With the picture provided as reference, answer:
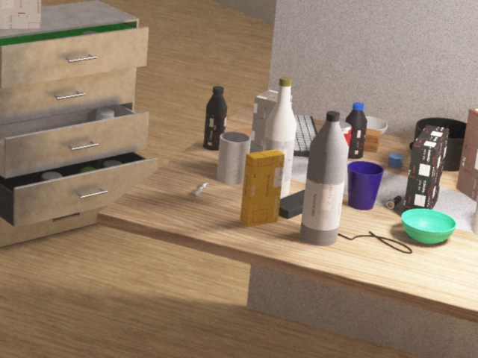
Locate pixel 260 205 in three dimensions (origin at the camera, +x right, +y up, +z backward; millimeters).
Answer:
(50, -62, -2924)

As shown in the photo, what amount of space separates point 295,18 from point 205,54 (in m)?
3.136

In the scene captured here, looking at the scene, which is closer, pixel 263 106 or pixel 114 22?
pixel 263 106

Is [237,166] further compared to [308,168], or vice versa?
[237,166]

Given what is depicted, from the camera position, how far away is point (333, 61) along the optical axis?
3.811m

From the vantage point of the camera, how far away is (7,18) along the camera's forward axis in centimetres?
425.0

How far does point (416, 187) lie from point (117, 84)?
1.814 m

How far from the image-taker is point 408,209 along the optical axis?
3.042m

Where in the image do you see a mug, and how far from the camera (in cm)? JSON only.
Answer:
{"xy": [232, 157], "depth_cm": 313.1}

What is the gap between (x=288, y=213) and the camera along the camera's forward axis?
2.982 meters

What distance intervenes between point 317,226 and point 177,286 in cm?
155.9

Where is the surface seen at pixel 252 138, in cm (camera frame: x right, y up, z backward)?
(3.4, 10.6, -323.5)

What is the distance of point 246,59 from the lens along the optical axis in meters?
6.895

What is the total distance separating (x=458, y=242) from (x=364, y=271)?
1.006 feet

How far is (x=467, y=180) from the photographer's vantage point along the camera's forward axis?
3.214 meters

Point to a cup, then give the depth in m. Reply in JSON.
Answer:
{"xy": [363, 184], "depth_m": 3.041}

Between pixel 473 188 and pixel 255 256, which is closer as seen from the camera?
pixel 255 256

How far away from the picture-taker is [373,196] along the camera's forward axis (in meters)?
3.068

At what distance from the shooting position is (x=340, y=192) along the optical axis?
9.291 ft
